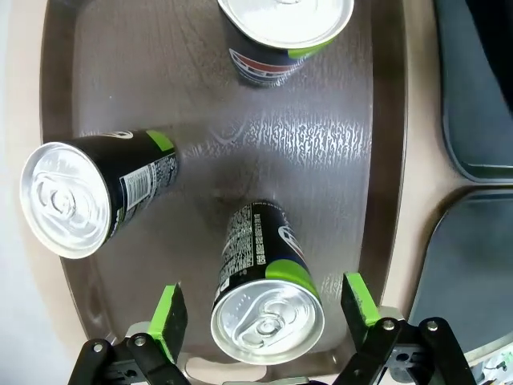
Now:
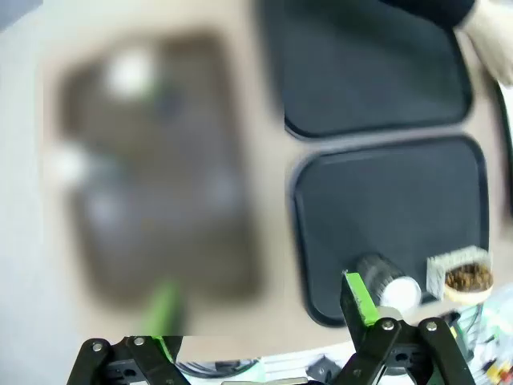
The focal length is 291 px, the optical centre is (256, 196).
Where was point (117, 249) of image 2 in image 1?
[139, 292]
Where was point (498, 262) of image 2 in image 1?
out of view
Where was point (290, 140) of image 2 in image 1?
[444, 168]
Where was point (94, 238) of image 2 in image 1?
[98, 270]
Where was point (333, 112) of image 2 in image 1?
[492, 140]
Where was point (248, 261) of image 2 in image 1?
[344, 322]
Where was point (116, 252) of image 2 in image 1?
[137, 295]
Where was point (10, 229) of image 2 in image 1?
out of view
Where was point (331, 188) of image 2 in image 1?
[464, 239]
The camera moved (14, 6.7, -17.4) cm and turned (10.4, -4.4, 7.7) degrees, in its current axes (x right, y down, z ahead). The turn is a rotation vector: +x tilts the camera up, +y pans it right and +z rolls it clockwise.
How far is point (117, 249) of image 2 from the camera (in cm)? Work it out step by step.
Match in image 1: (139, 292)
Lens distortion: too large to triangulate
Depth by eye: about 41.3 cm
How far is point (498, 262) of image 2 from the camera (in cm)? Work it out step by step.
Match in image 1: out of view, so can't triangulate
Depth by eye: about 39.9 cm
